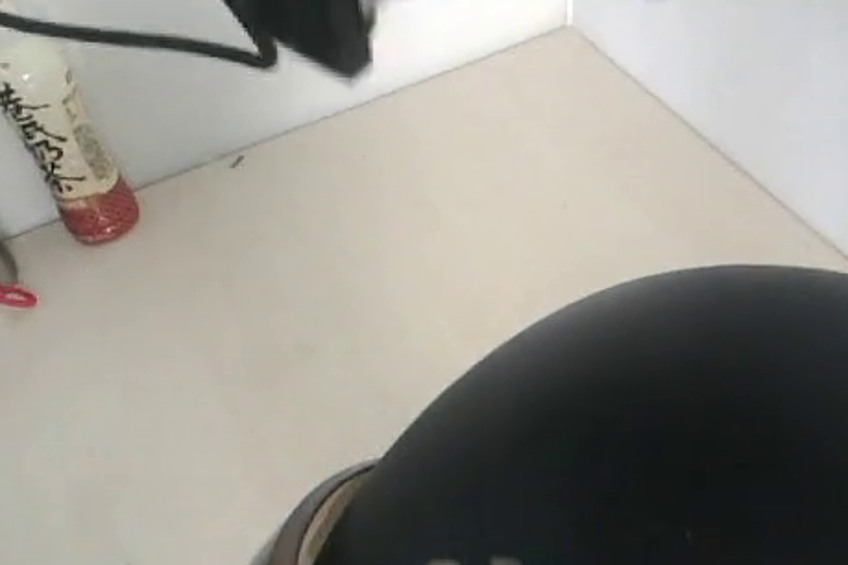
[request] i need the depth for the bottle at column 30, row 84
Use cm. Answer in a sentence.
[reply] Looking through the camera, the bottle at column 30, row 84 is about 83.2 cm away.
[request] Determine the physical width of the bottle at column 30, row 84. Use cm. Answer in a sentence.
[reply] The bottle at column 30, row 84 has a width of 6.3 cm.
